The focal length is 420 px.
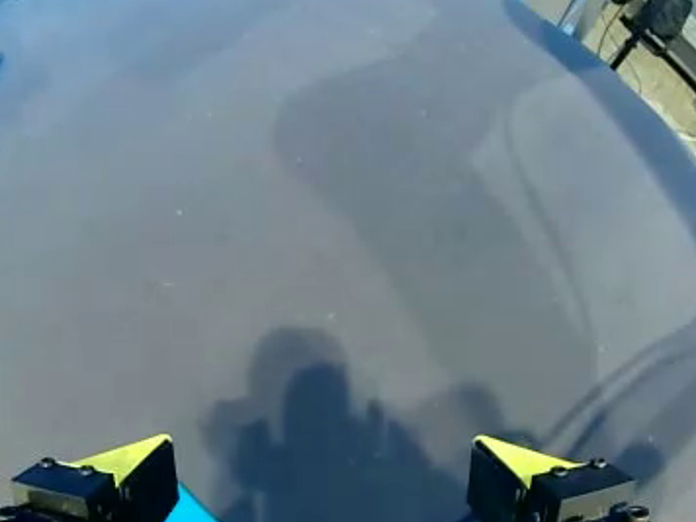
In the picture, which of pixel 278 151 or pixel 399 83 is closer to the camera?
pixel 278 151

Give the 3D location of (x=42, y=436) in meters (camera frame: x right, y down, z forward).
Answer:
(-0.253, 0.143, 0.250)

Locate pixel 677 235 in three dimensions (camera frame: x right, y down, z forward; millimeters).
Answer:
(360, -34, 345)

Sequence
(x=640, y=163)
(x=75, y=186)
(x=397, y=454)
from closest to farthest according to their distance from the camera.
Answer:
(x=397, y=454) → (x=75, y=186) → (x=640, y=163)

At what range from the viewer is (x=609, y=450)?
274 mm

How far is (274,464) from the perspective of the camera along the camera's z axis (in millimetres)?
262

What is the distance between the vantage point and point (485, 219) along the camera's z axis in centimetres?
33.0

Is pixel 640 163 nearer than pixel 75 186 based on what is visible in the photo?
No

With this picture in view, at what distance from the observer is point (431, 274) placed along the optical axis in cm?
31.2

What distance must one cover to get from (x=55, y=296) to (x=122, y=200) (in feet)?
0.336

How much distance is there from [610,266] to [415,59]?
27.5cm

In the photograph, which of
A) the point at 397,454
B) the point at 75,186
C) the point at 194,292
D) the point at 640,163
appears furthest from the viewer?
the point at 640,163

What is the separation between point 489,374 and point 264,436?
0.172 m

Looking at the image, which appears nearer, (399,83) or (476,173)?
(476,173)

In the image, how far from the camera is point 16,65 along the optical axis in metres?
0.375

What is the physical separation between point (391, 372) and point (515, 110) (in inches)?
11.04

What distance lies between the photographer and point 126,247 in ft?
1.002

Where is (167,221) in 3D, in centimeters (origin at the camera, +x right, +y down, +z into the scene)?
(-14.7, -3.3, 31.4)

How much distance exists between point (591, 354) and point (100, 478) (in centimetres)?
34.9

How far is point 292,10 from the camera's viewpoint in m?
0.402

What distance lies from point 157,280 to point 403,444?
0.223 m

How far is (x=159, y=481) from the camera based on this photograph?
8.9cm

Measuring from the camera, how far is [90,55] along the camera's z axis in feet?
1.235
